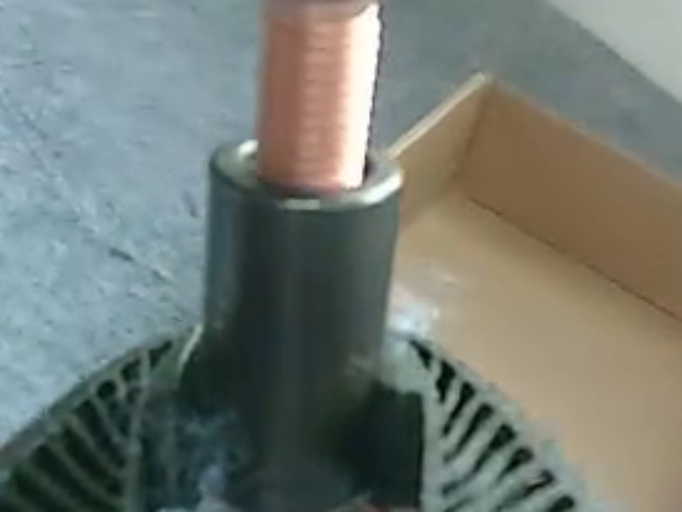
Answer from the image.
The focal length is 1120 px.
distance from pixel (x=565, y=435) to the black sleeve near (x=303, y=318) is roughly 266 millimeters
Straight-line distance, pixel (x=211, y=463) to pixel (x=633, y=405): 287 millimeters.
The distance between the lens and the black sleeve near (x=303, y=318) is 106 millimeters.
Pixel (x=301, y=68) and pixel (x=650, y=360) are 320 millimeters apart.
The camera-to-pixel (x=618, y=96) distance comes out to 527 millimeters.
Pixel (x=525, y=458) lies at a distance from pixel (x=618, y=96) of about 448 millimeters.
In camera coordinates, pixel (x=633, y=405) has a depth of 375 millimeters.
